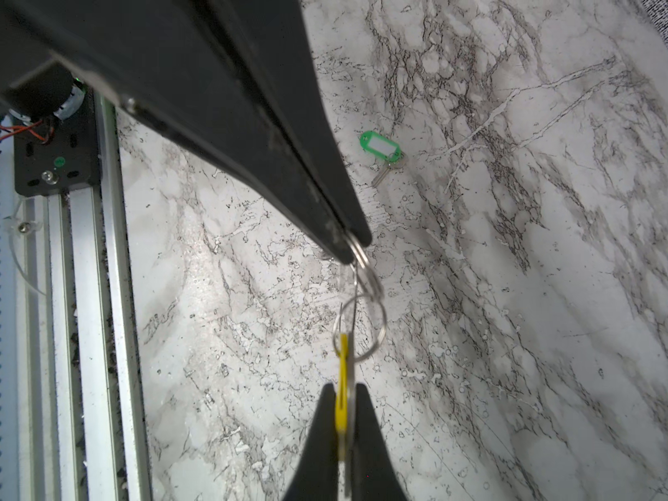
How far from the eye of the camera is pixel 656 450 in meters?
0.26

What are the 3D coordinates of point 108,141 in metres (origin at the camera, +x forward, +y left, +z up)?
(0.302, 0.236, 0.108)

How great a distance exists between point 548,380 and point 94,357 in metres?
0.42

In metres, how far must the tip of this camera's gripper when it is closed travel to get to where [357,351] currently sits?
0.18

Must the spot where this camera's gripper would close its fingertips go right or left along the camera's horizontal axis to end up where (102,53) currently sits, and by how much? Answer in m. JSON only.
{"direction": "left", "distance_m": 0.036}

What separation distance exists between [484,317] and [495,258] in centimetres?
6.1

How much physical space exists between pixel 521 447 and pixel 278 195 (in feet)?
1.06

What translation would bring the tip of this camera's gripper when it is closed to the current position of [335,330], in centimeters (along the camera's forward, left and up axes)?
(17.0, 0.2, -2.3)

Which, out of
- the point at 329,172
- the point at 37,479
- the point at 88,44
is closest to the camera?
the point at 88,44

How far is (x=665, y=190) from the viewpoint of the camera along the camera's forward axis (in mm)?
310

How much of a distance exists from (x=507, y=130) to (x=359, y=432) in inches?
14.37

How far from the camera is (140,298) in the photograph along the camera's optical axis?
274 millimetres

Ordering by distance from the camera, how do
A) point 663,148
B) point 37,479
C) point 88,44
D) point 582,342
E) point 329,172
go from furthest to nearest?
point 663,148, point 582,342, point 37,479, point 329,172, point 88,44

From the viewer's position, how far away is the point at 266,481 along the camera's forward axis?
247mm

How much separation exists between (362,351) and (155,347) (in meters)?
0.19

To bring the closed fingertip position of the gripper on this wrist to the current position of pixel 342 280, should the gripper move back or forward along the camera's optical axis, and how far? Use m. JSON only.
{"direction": "forward", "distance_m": 0.185}

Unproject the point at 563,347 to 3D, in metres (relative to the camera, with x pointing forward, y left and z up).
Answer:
(0.274, -0.231, -0.091)

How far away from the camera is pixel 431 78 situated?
1.088ft

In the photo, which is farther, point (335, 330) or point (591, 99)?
point (591, 99)

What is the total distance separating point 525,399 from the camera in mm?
264

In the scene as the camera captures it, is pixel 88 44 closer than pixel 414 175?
Yes

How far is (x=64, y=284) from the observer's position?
0.903 ft

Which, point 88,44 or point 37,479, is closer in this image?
point 88,44

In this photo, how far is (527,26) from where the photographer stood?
352mm

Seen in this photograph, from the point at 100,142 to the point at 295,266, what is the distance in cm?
23.9

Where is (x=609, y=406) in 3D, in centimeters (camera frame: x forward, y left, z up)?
(26.4, -26.7, -14.1)

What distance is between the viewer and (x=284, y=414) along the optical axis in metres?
0.26
